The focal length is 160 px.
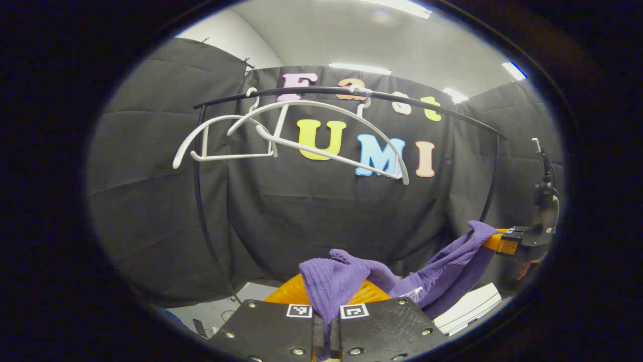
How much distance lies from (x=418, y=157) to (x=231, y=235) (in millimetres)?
1496

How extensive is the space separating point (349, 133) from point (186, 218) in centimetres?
122.8

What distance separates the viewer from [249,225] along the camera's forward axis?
107.2 centimetres

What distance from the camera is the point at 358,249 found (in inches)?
43.48

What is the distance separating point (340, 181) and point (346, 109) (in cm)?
59.0

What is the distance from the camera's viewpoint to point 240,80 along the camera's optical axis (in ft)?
3.134

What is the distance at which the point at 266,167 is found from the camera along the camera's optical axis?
3.375 ft

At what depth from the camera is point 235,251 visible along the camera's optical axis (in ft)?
3.381

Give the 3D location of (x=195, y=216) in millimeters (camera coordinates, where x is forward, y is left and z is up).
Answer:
(761, 784, -231)

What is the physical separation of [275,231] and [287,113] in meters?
0.959

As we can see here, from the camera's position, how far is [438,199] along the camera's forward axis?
975mm

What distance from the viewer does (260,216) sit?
1.068m

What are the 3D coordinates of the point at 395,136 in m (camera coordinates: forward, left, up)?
(0.948, -0.500, 0.363)

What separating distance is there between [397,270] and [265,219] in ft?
4.179

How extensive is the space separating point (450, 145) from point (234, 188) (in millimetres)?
1591

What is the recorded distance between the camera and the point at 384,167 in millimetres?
1059

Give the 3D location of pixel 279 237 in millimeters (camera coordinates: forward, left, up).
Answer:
(1073, 297, -430)

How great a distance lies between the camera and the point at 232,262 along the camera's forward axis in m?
0.979
